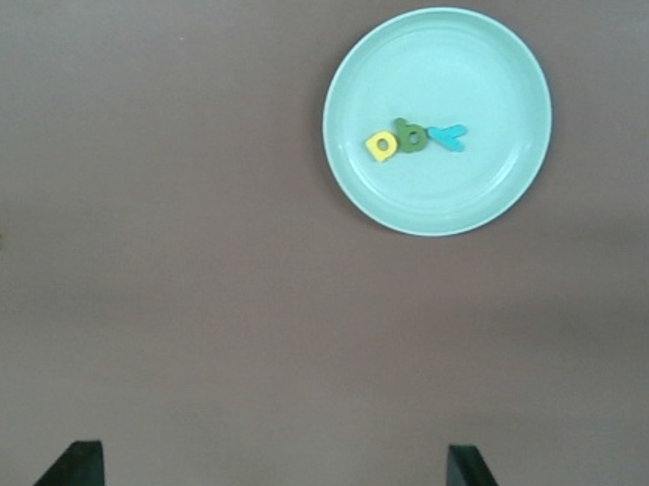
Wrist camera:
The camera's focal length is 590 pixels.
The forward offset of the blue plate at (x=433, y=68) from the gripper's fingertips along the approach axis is 378 millimeters.
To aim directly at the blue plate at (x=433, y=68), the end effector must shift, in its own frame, up.
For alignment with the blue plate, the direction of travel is right.
